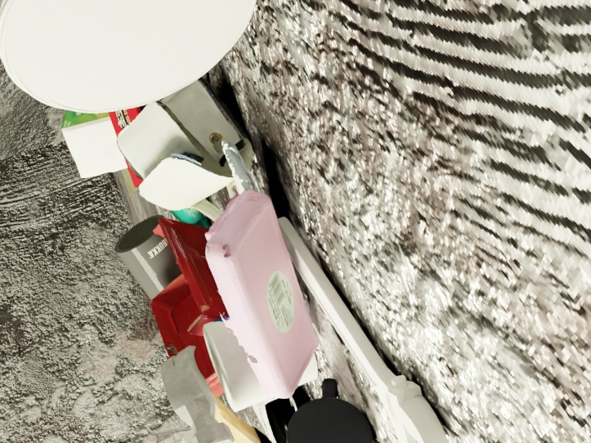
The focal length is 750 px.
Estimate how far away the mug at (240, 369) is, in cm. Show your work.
Edges: (212, 366), (317, 366)
Real size ≈ 10.9 cm
Apparent size = 317 - 212 = 105 px
Depth = focal length * real size / apparent size = 750 * 10.9 / 105 = 77.9 cm
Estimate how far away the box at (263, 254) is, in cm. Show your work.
Edges: (223, 142), (302, 378)
Real size ≈ 21.6 cm
Apparent size = sqrt((302 - 223)^2 + (378 - 142)^2) = 249 px
Depth = focal length * real size / apparent size = 750 * 21.6 / 249 = 65.1 cm
